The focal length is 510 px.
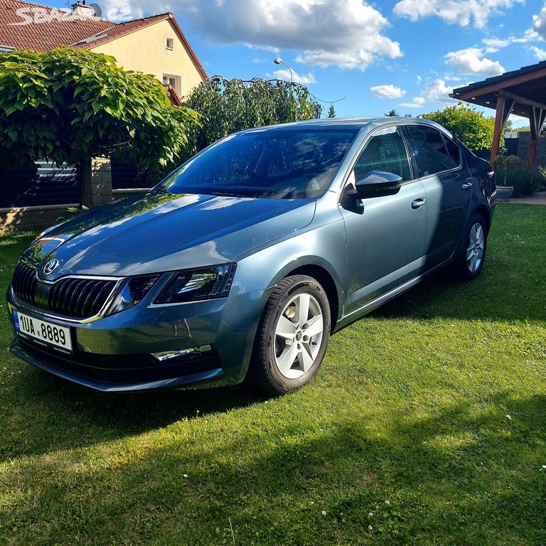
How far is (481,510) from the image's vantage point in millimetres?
2049

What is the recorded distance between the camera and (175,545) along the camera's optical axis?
1911 millimetres

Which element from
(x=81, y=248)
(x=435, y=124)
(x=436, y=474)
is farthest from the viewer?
(x=435, y=124)

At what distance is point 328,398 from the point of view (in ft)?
9.76

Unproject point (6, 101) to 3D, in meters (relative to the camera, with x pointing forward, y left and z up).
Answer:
(6.83, 3.56, 2.30)

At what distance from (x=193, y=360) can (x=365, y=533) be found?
3.61 feet

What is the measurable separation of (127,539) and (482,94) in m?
15.3

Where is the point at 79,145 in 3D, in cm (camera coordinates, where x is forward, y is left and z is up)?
(748, 284, 187)

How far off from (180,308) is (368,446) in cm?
113

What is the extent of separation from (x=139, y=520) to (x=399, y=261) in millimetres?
2550

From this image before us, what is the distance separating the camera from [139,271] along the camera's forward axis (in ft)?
8.05

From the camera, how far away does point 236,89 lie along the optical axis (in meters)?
12.9

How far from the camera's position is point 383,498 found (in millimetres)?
2125

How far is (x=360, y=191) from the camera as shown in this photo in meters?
3.34

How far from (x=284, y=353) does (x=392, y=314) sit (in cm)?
175

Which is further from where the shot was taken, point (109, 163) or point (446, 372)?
point (109, 163)

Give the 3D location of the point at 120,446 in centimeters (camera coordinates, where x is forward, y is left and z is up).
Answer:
(254, 76, -86)

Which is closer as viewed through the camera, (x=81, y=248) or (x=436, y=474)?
(x=436, y=474)

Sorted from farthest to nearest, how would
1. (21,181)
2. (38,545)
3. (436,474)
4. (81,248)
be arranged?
(21,181) → (81,248) → (436,474) → (38,545)

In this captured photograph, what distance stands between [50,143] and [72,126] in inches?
17.6

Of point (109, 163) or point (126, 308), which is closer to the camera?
point (126, 308)

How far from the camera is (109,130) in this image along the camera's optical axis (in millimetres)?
7523

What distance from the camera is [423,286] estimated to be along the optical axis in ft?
16.8
